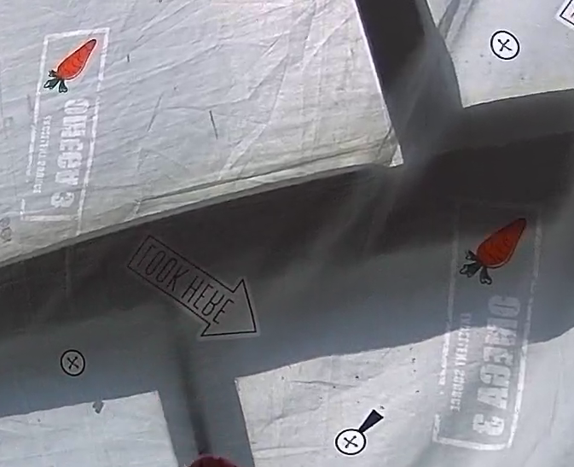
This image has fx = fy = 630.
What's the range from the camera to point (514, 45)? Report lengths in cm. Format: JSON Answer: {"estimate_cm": 54.8}
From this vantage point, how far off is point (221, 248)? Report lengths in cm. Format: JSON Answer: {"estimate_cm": 58.8}
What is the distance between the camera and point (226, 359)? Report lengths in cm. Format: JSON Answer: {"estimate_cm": 58.4}
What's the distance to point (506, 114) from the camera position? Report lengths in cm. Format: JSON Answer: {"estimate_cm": 54.3}
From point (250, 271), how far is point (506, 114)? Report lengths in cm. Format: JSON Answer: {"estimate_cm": 27.4}
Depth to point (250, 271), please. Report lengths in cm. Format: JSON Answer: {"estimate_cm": 58.1}
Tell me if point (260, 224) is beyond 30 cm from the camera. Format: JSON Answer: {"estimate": true}
